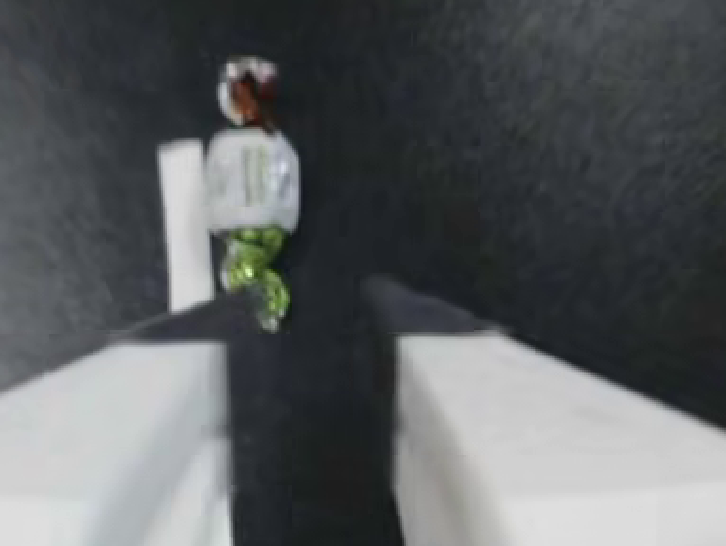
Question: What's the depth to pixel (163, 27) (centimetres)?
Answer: 28.4 cm

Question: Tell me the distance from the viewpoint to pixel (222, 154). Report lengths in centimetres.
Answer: 26.7 cm

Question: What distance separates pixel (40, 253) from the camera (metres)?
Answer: 0.272 m

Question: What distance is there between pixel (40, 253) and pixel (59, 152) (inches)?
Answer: 0.9 in

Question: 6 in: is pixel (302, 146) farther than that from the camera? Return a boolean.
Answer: true

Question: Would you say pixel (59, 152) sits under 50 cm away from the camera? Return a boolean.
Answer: true

